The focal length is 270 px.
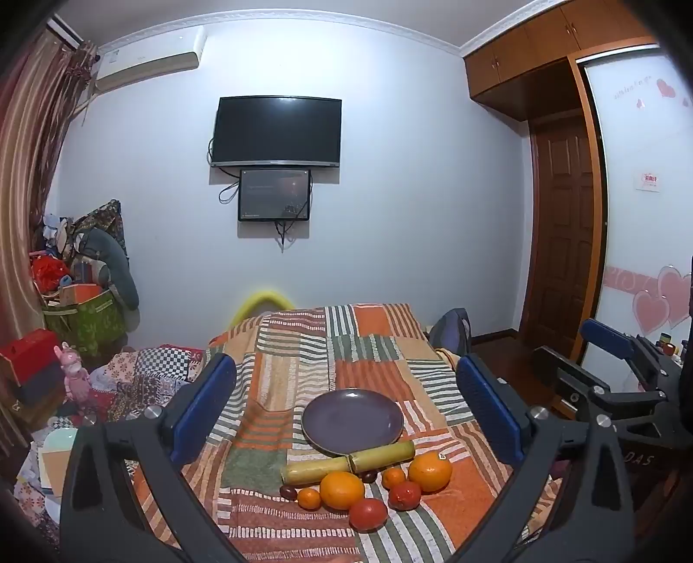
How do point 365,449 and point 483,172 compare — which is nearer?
point 365,449

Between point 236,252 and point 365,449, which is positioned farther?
point 236,252

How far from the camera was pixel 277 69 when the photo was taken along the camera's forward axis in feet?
4.053

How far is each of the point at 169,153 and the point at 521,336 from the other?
10.019 feet

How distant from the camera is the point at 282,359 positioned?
66.1 centimetres

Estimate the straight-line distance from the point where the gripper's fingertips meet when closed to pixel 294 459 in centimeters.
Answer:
36.7

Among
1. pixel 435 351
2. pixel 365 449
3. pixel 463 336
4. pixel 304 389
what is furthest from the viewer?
pixel 463 336

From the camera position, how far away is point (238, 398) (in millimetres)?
511

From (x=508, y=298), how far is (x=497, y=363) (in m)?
0.641

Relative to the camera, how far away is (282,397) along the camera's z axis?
1.791 feet

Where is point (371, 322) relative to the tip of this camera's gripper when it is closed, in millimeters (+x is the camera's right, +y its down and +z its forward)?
(80, 109, 749)

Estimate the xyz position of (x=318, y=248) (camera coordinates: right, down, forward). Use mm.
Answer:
(-171, -180, 1545)

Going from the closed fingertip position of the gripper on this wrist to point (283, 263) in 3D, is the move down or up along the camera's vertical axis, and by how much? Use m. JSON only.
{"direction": "up", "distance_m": 0.128}

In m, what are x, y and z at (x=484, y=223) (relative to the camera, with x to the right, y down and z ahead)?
(1.062, -0.436, 1.837)

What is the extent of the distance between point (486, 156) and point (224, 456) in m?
2.287

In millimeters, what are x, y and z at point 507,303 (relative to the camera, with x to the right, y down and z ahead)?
(1441, 218, 2089)

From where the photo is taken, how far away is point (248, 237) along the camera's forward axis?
142.4 cm

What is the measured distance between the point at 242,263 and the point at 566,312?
2.354 meters

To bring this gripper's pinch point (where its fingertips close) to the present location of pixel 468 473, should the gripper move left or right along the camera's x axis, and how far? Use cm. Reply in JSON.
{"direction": "right", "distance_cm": 19.3}

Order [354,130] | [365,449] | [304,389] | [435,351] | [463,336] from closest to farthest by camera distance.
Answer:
[365,449]
[304,389]
[435,351]
[354,130]
[463,336]

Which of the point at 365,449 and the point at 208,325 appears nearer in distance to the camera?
the point at 365,449

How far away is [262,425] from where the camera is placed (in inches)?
17.48

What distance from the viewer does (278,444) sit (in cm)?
39.3

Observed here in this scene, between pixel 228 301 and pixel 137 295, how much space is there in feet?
1.976

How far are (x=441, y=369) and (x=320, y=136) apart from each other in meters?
1.314

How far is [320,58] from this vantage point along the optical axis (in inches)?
50.47

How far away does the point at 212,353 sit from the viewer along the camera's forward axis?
2.348 ft
